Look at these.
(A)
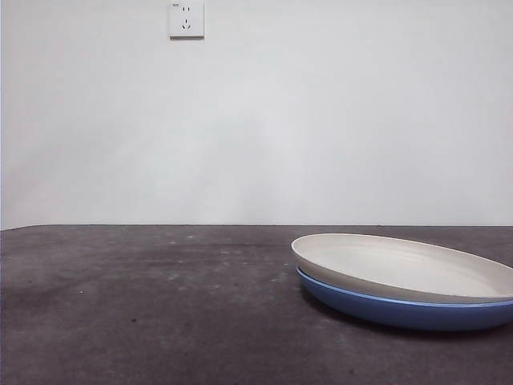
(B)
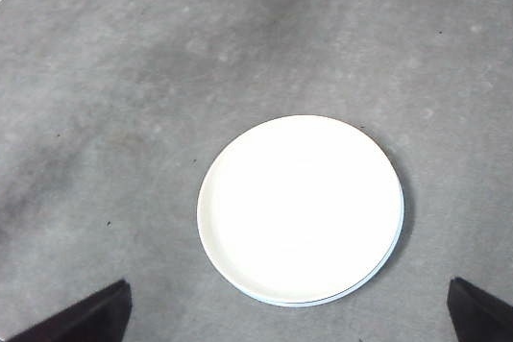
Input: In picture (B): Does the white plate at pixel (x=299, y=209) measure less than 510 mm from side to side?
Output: Yep.
